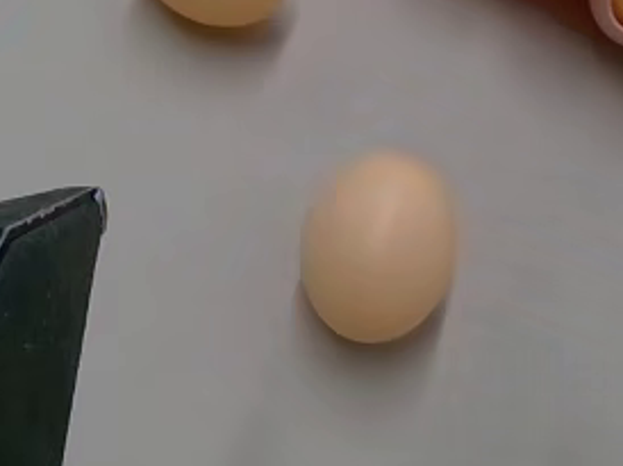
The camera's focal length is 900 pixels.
Distance of the surface at (280, 458) from the lens?
21.6cm
Am I right that the surface at (273, 53) is closer to the camera than the surface at (480, 405), or not? (Y/N)
N
What depth would a depth sensor at the camera report for the surface at (51, 255)?
8.4cm
Of the surface at (5, 269) and the surface at (424, 155), which sits deeper in the scene?
The surface at (424, 155)
